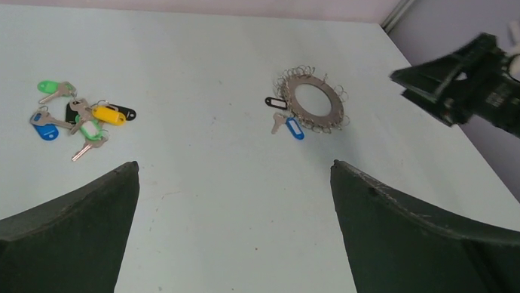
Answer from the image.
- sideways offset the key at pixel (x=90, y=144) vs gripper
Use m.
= 0.205 left
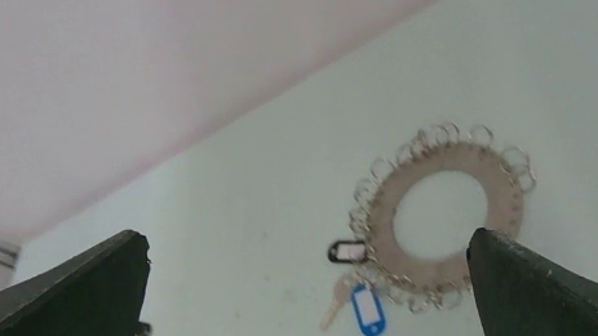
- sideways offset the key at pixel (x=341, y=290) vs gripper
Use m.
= 0.028 right
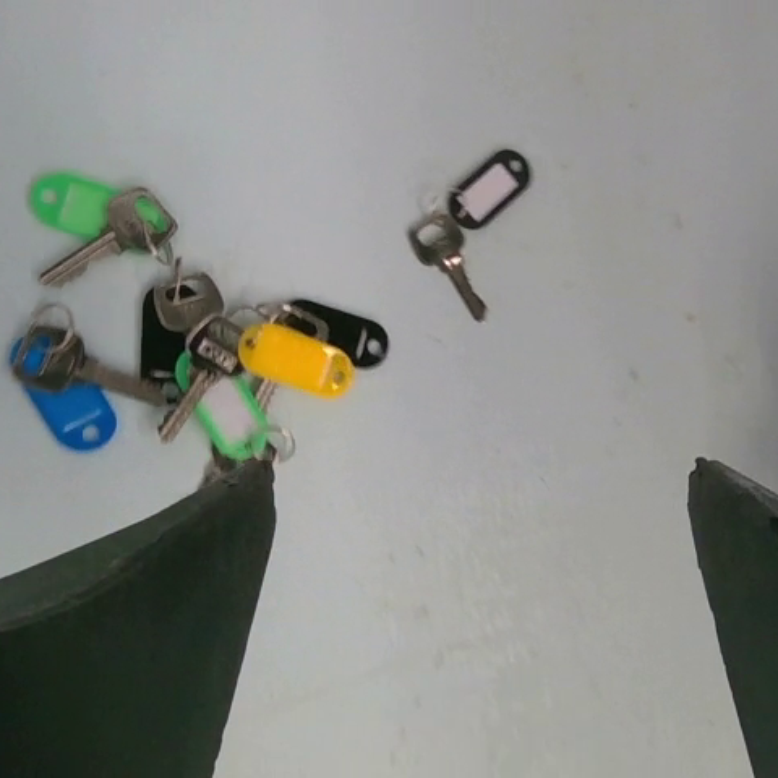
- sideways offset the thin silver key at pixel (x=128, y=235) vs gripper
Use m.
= 0.137 left
